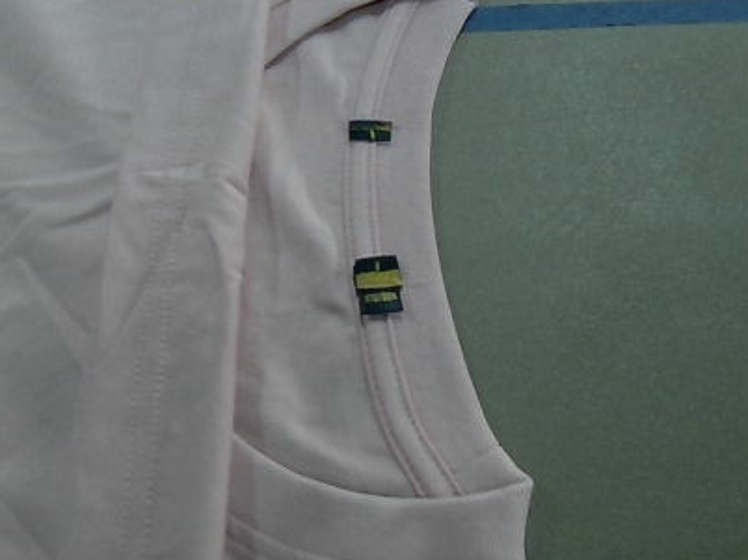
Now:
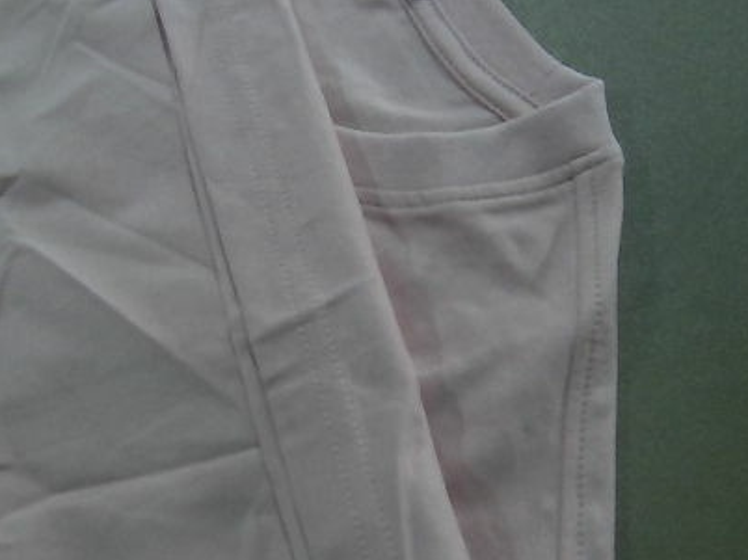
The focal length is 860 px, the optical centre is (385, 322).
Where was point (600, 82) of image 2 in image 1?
[530, 484]
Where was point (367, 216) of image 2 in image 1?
[231, 559]
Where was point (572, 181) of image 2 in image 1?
out of view
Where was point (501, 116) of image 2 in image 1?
[414, 485]
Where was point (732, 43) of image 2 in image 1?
[692, 480]
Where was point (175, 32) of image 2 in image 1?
[114, 283]
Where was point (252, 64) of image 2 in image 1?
[173, 346]
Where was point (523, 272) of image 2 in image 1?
out of view
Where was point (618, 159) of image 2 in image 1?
out of view
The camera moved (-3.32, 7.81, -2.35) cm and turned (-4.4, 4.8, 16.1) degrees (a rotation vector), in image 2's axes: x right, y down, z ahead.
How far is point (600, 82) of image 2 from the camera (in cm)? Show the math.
Same point in image 1: (530, 484)
Lens distortion: small
With the camera's turn undone = (530, 484) rotated by (4.4, -4.8, -16.1) degrees = (486, 380)
Shift in y = 380 - 82 = 298 px
Pixels from centre = 380 - 322 = 58 px
Depth = (focal length × move down - pixels from centre × move ahead) / shift = (860 × 7.81 - 58 × (-2.35)) / 298 = (6716.6 - (-136.3)) / 298 = 6852.9 / 298 = 23.0 cm
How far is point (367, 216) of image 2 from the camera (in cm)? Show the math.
Same point in image 1: (231, 559)
Lens distortion: small
With the camera's turn undone = (231, 559) rotated by (4.4, -4.8, -16.1) degrees = (223, 536)
Shift in y = 536 - 216 = 320 px
Pixels from centre = 536 - 322 = 214 px
Depth = (focal length × move down - pixels from centre × move ahead) / shift = (860 × 7.81 - 214 × (-2.35)) / 320 = (6716.6 - (-502.9)) / 320 = 7219.5 / 320 = 22.6 cm
